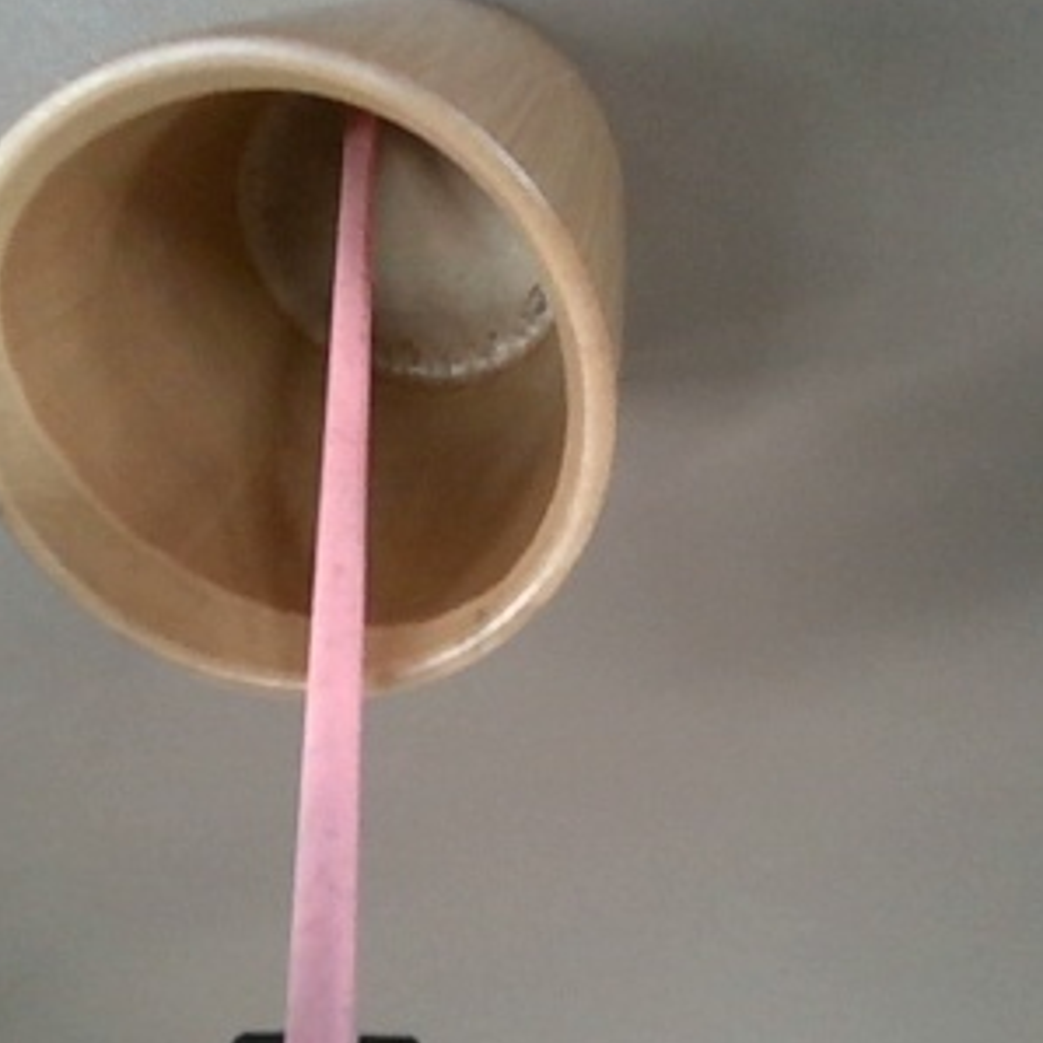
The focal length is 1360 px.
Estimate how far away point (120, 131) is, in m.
0.18
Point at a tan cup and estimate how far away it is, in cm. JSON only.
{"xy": [145, 236], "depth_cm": 21.2}
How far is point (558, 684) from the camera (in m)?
0.31
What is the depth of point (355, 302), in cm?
20.3
